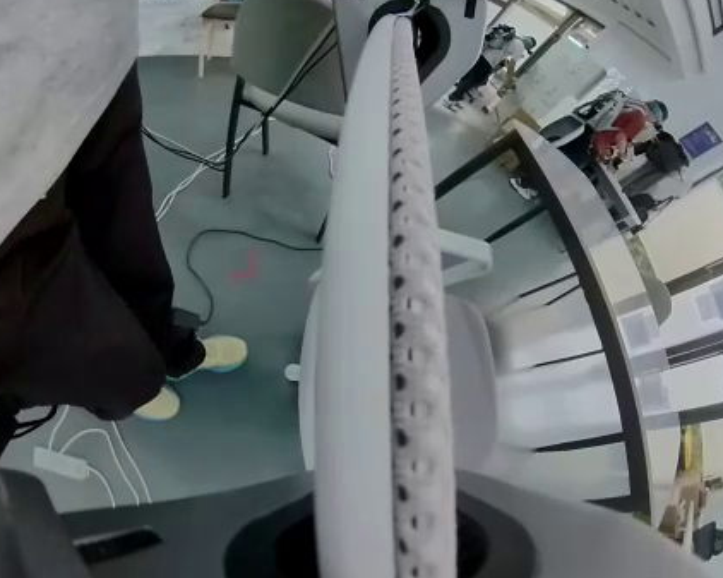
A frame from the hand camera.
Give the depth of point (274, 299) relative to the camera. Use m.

0.928 metres

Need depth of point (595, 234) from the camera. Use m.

0.546 metres

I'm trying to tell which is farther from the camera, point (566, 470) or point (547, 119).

point (547, 119)

